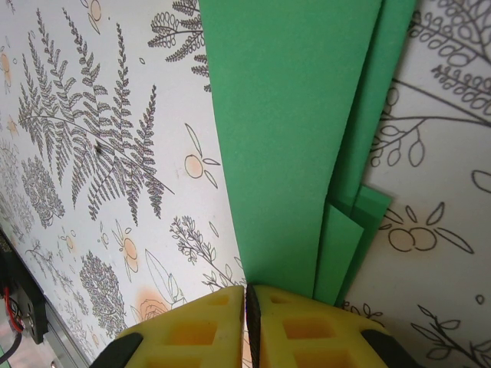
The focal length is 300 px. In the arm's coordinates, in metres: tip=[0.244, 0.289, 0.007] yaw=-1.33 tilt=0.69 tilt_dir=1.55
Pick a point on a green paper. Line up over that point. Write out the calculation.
Green paper: pixel (285, 57)
Where the gripper would land: (253, 295)
Error right in the picture ≈ 0.011 m
Error up in the picture ≈ 0.068 m
Picture right, in the arm's axes = (cos(yaw), sin(yaw)) = (cos(-1.33), sin(-1.33)) = (0.238, -0.971)
Picture up, in the arm's axes = (-sin(yaw), cos(yaw)) = (0.971, 0.238)
Move = error right · picture right + error up · picture up = 0.011 · (0.238, -0.971) + 0.068 · (0.971, 0.238) = (0.069, 0.006) m
Target = tip + move = (0.244, 0.289) + (0.069, 0.006) = (0.313, 0.295) m
Length of the move = √(0.069² + 0.006²) = 0.069 m
Lined up before moving (within 0.02 m)? 0.069 ≥ 0.02, so no
